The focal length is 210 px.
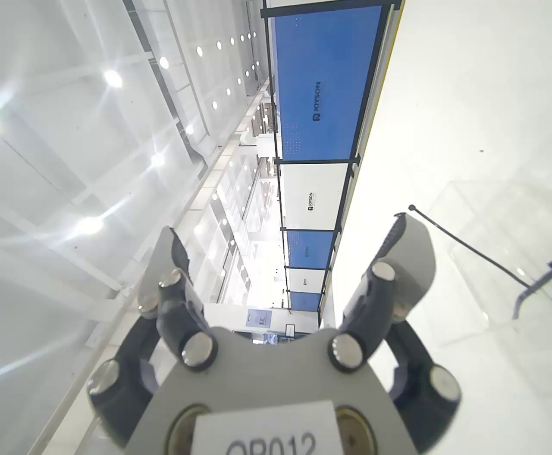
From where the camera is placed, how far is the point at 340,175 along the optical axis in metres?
2.675

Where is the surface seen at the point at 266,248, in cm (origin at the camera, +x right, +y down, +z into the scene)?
(-36.8, 95.1, 617.9)

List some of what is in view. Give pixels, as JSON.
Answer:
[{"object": "clear sheet", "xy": [474, 207]}, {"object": "zip tie", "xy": [465, 245]}]

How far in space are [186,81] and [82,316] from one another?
16.150 feet

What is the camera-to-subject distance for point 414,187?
10.28 inches

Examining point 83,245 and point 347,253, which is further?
point 83,245

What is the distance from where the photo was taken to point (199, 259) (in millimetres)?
5363

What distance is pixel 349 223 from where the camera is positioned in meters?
0.612

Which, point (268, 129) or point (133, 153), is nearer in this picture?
point (133, 153)

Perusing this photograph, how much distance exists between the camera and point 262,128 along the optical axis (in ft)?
20.733

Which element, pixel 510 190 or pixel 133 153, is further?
pixel 133 153

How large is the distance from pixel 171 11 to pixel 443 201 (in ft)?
17.851

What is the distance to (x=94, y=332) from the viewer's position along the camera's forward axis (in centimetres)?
328.7

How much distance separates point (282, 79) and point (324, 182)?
1359 mm

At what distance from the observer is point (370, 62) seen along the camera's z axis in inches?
71.22

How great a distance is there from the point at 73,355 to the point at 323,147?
4.939 metres

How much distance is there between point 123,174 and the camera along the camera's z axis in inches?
134.75

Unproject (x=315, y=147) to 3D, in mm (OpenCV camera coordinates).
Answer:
(458, -885, 2426)
